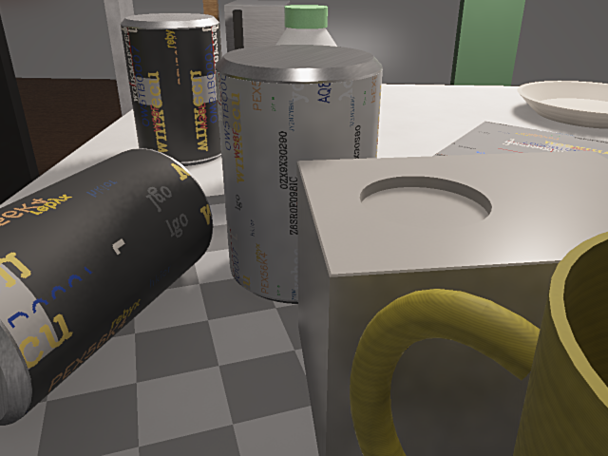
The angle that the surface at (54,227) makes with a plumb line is 61°.
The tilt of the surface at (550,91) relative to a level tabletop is 42°.
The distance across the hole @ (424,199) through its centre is 1.6 inches.
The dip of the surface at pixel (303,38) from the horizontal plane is 54°.
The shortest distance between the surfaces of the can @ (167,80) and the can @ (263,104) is 5.8 inches.
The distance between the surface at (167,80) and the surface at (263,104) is 8.4 inches.
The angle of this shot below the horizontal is 27°.
